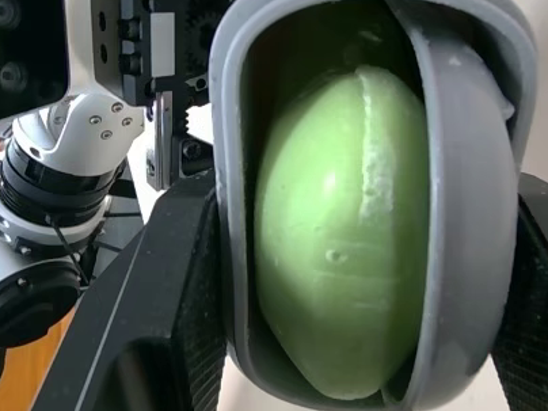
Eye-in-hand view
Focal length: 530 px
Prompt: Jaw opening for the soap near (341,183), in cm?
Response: A gripper closing on the soap near (341,183) needs an opening of about 2.1 cm.

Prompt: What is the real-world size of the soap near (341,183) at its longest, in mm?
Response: The real-world length of the soap near (341,183) comes to approximately 41 mm.

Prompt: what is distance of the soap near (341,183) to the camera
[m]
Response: From the viewpoint of this photo, the soap near (341,183) is 0.058 m away.

